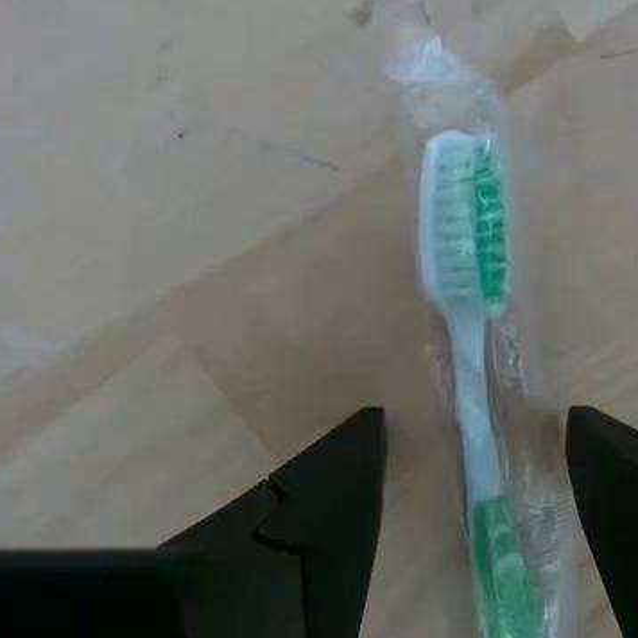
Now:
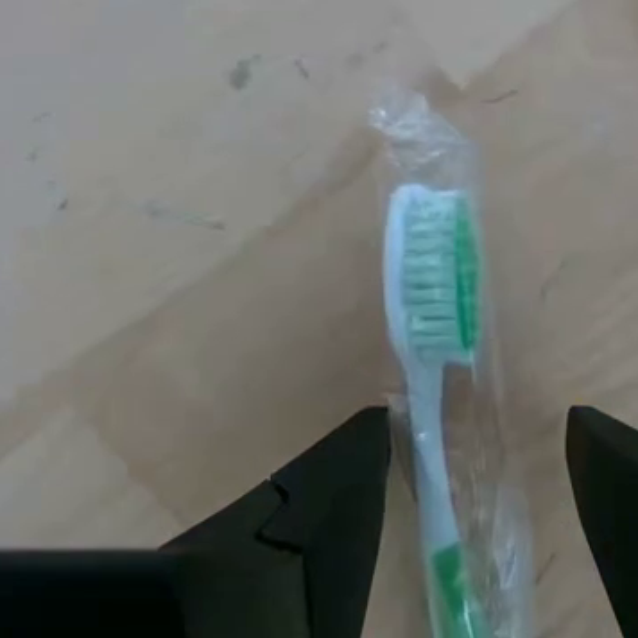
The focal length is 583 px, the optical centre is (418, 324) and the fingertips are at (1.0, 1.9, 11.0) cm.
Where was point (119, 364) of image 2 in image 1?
[221, 296]
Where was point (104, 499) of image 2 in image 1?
[196, 428]
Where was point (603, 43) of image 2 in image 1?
out of view
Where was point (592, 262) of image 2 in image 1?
out of view
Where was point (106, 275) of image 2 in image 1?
[215, 205]
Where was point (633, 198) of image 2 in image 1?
out of view
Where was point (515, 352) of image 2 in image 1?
[607, 311]
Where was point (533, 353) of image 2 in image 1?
[626, 315]
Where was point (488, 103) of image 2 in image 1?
[606, 57]
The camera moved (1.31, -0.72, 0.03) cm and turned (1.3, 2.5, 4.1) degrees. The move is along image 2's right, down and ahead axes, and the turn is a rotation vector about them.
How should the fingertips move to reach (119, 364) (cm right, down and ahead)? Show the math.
Match in image 1: (221, 296)
Lens distortion: small
Corrected for the turn = (221, 296) rotated by (-1.3, -2.5, -4.1) degrees = (191, 324)
Parallax in x = 191 - 119 = 72 px
Pixels from centre = 191 - 418 = -227 px
Depth = (focal length · move right - pixels from centre · move ahead) / parallax = (583 · 1.31 - (-227) · 0.03) / 72 = (763.73 - (-6.81)) / 72 = 770.54 / 72 = 10.7 cm
Right of the camera = (x - centre x) · depth / focal length = (119 - 418) · 10.7 / 583 = -5.5 cm
Down from the camera = (y - centre y) · depth / focal length = (364 - 324) · 10.7 / 583 = 0.7 cm
From the fingertips = (right, down, depth) - fingertips = (-5.5, 0.7, 10.7) - (1.0, 1.9, 11.0) = (-6.5, -1.2, -0.3) cm
Would closing now pinch that exact spot? no
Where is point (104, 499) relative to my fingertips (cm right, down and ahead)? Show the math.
Match in image 1: (196, 428)
Lens distortion: small
Corrected for the turn = (196, 428) rotated by (-1.3, -2.5, -4.1) degrees = (174, 461)
Parallax in x = 174 - 104 = 70 px
Pixels from centre = 174 - 418 = -244 px
Depth = (focal length · move right - pixels from centre · move ahead) / parallax = (583 · 1.31 - (-244) · 0.03) / 70 = (763.73 - (-7.32)) / 70 = 771.05 / 70 = 11.0 cm
Right of the camera = (x - centre x) · depth / focal length = (104 - 418) · 11.0 / 583 = -5.9 cm
Down from the camera = (y - centre y) · depth / focal length = (499 - 324) · 11.0 / 583 = 3.3 cm
From the fingertips = (right, down, depth) - fingertips = (-5.9, 3.3, 11.0) - (1.0, 1.9, 11.0) = (-6.9, 1.4, 0.0) cm
Would closing now pinch that exact spot? no
